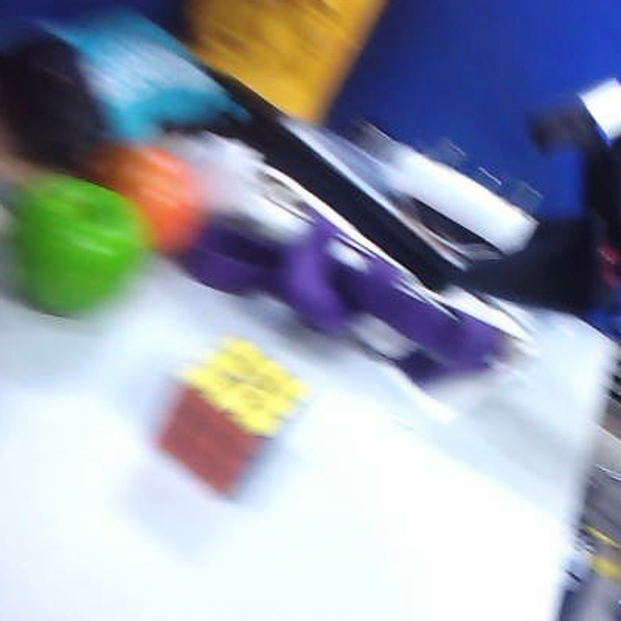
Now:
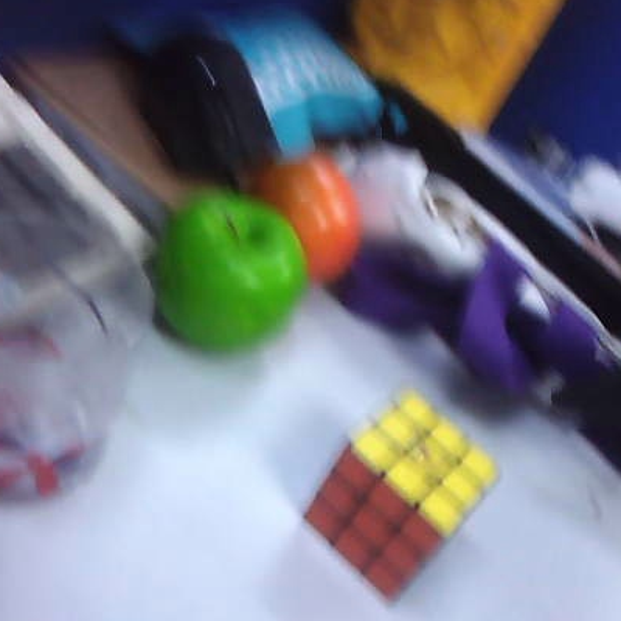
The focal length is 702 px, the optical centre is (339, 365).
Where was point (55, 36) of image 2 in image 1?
out of view
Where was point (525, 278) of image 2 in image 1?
[345, 241]
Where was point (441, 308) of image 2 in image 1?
[273, 272]
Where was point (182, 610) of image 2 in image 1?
[50, 510]
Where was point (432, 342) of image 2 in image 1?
[265, 297]
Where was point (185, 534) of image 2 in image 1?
[51, 456]
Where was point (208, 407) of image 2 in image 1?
[68, 358]
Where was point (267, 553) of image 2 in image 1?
[123, 467]
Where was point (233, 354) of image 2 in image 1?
[90, 316]
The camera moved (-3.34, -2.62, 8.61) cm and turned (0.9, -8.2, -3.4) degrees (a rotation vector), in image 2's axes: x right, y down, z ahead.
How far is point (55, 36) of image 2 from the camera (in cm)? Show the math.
In image 1: out of view, so can't triangulate
Depth by eye: about 46.7 cm
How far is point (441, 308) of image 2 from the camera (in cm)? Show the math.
In image 1: (273, 272)
Lens distortion: small
Without the rotation = (273, 272) rotated by (-0.9, 8.2, 3.4) degrees = (379, 283)
Shift in x = 379 - 441 = -62 px
Pixels from centre = 379 - 339 = 40 px
Depth = (focal length * move right - pixels from centre * move ahead) / shift = (702 * (-3.34) - 40 * 8.61) / (-62) = (-2344.68 - 344.4) / (-62) = -2689.08 / (-62) = 43.4 cm
